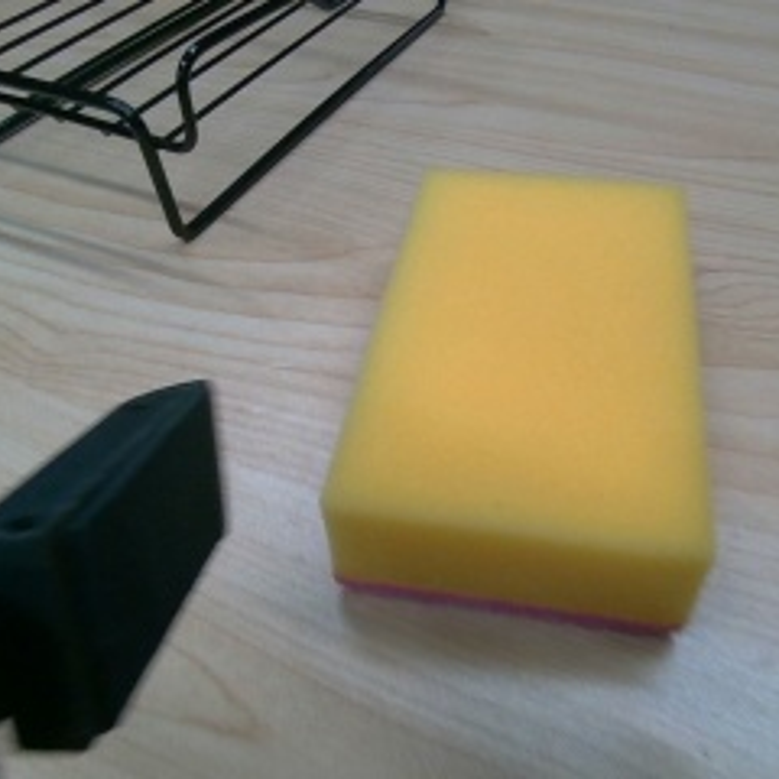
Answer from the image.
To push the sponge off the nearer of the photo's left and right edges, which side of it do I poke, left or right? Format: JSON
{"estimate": "left"}
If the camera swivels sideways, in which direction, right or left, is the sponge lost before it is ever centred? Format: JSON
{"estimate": "left"}
